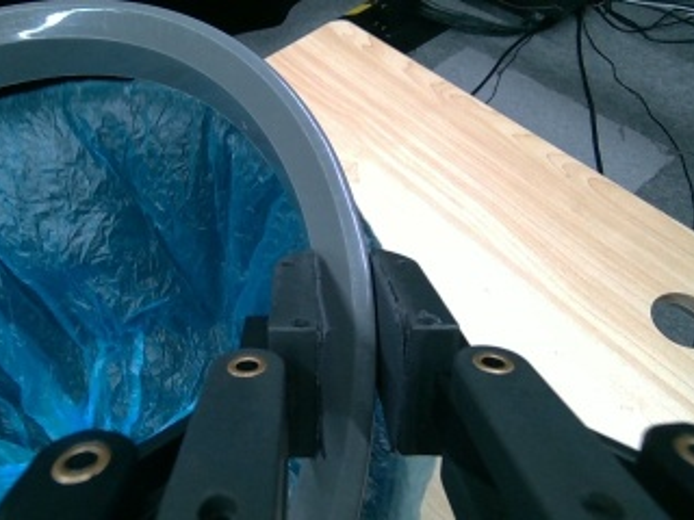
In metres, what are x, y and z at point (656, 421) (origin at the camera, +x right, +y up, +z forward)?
(0.228, -0.120, 0.369)

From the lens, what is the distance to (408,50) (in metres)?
1.658

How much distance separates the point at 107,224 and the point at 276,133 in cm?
10.7

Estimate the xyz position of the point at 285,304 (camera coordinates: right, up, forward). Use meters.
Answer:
(-0.011, -0.008, 0.082)

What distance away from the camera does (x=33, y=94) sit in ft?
0.582

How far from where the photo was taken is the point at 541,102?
1491 mm

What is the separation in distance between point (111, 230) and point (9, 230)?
0.041 metres

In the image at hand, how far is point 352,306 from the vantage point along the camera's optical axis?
96 mm

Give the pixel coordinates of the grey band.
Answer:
(300, 183)

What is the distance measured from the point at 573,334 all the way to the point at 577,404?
5.8cm

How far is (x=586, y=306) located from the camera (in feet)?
1.378

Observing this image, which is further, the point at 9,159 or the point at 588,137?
the point at 588,137

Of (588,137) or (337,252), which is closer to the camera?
(337,252)

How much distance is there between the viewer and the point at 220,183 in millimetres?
186

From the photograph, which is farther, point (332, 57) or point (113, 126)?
point (332, 57)

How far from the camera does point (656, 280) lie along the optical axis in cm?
43.0

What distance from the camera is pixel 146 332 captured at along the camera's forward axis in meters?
0.216

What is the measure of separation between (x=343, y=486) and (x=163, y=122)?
153mm
